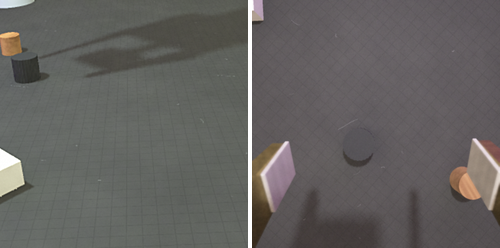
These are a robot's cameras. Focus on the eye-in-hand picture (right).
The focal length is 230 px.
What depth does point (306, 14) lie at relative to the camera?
8.68 inches

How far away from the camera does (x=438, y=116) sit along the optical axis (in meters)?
0.223

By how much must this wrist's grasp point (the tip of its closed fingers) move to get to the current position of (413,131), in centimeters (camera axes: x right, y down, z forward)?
(3.4, -0.6, 12.9)

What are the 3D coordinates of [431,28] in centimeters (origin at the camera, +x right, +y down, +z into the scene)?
(5.5, -9.5, 22.4)

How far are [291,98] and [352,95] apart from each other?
0.192 ft

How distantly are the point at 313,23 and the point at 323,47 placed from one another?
2.5 centimetres

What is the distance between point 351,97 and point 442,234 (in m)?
0.161

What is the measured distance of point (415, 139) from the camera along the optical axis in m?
0.222

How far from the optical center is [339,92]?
0.220m

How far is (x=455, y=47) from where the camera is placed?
22.5 centimetres

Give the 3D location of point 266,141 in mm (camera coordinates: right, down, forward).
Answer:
(-106, 17, 218)

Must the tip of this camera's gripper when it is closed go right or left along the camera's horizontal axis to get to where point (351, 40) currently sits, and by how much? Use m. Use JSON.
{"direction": "left", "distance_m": 0.026}

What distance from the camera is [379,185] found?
0.724 feet

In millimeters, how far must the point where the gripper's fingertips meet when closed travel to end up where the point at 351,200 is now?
142

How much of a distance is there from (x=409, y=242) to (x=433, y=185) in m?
0.061

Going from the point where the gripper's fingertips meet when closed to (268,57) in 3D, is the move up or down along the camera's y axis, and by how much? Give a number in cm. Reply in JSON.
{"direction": "up", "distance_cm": 7.7}

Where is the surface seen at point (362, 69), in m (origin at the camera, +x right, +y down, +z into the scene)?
(-0.013, -0.053, 0.221)

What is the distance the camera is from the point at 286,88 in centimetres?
21.9

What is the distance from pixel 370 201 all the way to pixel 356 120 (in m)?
0.080

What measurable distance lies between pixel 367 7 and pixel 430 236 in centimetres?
23.2

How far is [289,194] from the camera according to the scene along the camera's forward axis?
0.715ft

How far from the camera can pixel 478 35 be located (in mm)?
225
